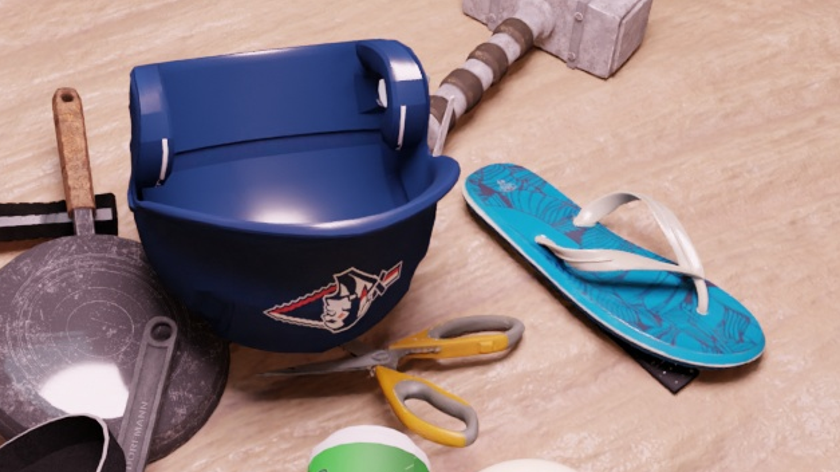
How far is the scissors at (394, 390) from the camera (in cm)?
93.1
